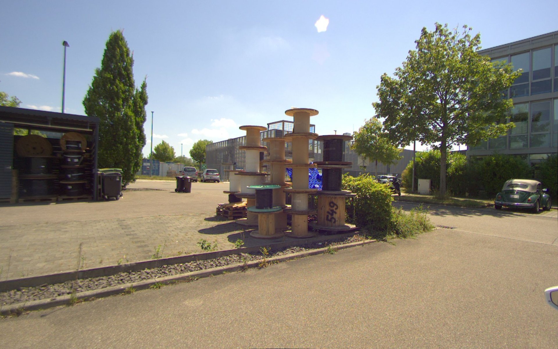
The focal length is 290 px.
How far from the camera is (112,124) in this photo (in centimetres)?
1658

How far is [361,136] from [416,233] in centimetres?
2120

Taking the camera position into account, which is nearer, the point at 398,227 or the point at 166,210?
the point at 398,227

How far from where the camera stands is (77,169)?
12749mm

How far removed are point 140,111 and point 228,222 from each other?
13791 millimetres

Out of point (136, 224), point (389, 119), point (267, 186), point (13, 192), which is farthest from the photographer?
point (389, 119)

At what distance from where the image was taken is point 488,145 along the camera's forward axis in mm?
22316

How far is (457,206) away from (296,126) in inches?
437

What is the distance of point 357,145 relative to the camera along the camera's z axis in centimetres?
2805

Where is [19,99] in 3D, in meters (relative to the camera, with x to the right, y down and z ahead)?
(-16.06, -4.54, 17.59)

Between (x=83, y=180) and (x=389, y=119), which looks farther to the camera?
(x=389, y=119)

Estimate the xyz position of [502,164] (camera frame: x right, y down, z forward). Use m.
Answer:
(14.13, -0.73, 18.29)

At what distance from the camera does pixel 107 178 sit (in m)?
12.6

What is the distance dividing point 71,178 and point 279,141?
10.6 meters

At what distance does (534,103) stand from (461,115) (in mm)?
11033

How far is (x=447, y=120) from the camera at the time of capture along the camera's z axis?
19.0 meters

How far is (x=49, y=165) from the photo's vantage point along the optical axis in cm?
1227

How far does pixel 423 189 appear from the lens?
70.0 ft

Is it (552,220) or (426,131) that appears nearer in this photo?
(552,220)

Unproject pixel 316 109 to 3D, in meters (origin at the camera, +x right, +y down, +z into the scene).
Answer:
(0.82, -1.51, 6.67)

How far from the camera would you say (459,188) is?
20.5 metres

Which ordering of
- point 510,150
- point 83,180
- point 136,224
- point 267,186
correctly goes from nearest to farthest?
1. point 267,186
2. point 136,224
3. point 83,180
4. point 510,150

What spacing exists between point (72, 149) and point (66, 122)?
2121 mm
